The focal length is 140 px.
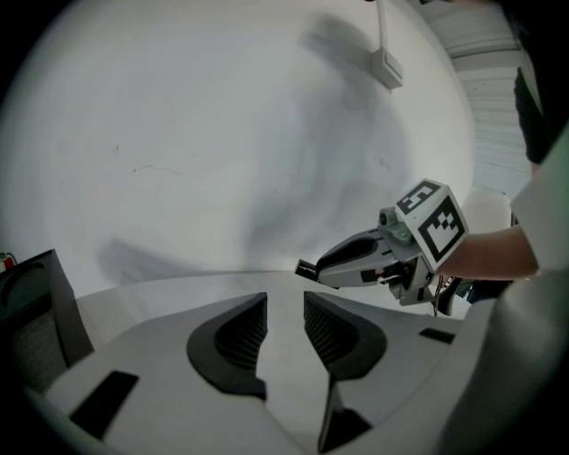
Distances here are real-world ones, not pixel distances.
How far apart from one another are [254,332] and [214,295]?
0.536 ft

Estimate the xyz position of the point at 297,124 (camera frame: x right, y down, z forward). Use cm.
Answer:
(2.3, -18.7, 21.2)

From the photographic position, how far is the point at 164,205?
0.647 feet

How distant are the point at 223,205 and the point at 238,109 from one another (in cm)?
16.8

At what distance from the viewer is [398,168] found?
310mm

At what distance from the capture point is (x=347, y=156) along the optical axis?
10.21 inches

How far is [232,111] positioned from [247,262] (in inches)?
11.30

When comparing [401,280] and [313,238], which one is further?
[313,238]

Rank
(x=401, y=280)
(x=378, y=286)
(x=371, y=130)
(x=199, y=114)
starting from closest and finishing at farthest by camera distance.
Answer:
(x=401, y=280) < (x=199, y=114) < (x=371, y=130) < (x=378, y=286)

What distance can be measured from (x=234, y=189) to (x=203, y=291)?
0.608ft

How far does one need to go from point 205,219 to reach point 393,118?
525mm

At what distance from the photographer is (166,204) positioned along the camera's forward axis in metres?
0.198

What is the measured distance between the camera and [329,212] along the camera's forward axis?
294 millimetres

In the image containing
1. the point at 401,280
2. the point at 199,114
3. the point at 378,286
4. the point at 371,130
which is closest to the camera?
the point at 401,280

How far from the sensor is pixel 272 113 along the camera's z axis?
0.195m

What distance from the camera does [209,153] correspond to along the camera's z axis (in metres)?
0.193

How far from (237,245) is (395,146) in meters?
0.478

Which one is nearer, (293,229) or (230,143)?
(230,143)

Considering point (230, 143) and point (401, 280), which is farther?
point (230, 143)

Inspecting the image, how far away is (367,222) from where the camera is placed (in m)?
0.341

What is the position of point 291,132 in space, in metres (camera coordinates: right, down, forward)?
(0.013, -0.170, 0.215)

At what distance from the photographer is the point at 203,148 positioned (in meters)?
0.187

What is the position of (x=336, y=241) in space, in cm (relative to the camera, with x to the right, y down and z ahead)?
(12.9, 3.6, 32.9)
